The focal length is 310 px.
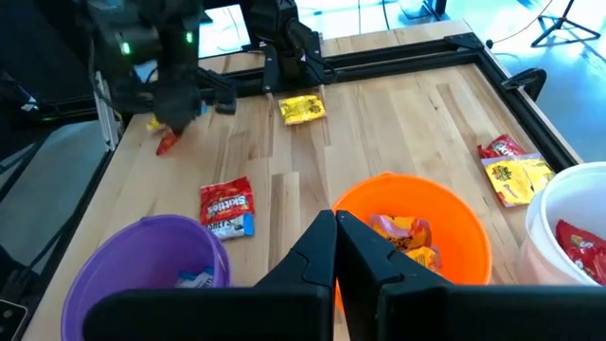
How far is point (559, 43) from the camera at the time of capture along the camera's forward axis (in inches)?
79.44

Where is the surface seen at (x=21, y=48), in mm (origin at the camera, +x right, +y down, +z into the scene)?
(-590, -249, 625)

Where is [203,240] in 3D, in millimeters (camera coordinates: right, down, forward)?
(-116, 77, 337)

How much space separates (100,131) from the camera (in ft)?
2.000

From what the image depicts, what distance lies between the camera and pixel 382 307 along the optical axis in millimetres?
58

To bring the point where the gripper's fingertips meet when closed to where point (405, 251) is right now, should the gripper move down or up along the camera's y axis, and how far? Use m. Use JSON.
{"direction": "down", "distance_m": 0.072}

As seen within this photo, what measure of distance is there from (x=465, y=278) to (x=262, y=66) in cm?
57.5

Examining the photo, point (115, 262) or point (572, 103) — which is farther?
point (572, 103)

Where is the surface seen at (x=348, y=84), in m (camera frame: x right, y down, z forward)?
(0.081, -0.172, 0.621)

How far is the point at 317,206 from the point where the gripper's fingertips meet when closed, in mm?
339

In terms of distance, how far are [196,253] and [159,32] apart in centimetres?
28.3

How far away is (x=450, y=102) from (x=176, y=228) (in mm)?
484

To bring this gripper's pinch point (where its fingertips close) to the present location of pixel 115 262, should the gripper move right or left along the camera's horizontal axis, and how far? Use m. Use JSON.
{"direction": "left", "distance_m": 0.216}

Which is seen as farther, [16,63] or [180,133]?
[16,63]

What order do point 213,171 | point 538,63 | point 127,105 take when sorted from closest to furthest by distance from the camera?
point 127,105 < point 213,171 < point 538,63

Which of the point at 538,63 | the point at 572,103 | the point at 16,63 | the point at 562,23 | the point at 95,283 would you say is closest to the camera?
the point at 95,283

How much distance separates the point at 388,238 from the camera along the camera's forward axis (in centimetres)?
34.1

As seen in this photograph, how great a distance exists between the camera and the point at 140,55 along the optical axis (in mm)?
373

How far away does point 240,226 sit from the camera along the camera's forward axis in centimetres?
42.9

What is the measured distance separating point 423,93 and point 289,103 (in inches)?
9.96

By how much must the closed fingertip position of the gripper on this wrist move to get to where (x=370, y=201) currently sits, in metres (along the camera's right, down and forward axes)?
(0.057, 0.015, 0.226)

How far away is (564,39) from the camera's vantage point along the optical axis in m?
2.028

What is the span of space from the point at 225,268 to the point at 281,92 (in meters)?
0.409

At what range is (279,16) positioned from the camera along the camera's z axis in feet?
1.699

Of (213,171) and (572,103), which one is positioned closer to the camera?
(213,171)

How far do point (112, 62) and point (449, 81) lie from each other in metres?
0.549

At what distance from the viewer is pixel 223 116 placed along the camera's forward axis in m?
0.610
